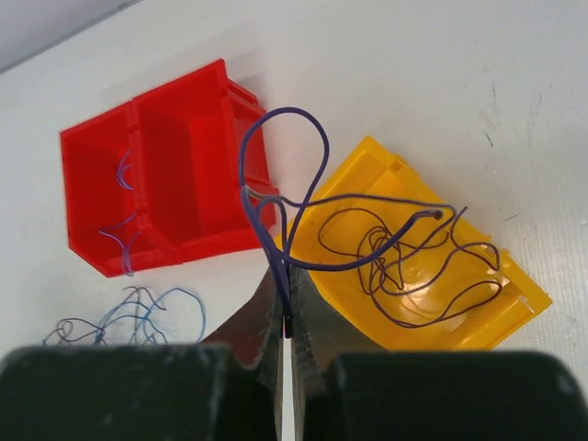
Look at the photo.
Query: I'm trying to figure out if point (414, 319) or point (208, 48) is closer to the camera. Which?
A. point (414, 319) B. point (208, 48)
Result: A. point (414, 319)
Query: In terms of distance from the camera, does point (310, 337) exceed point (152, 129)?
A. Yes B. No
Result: B. No
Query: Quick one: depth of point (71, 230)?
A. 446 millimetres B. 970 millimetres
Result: A. 446 millimetres
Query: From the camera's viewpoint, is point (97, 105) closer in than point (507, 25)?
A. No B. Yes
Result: A. No
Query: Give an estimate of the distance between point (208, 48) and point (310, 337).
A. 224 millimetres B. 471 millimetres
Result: B. 471 millimetres
